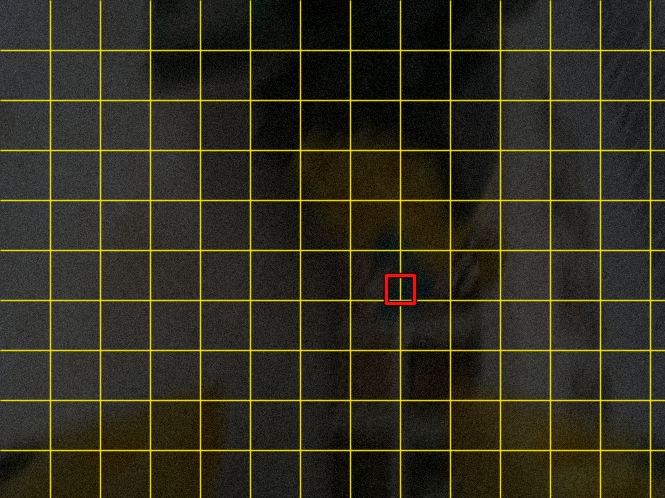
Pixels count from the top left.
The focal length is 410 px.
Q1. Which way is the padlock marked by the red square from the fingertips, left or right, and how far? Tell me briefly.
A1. It comes to 0.8 inches right.

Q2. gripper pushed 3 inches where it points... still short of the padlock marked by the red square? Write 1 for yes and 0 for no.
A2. 0

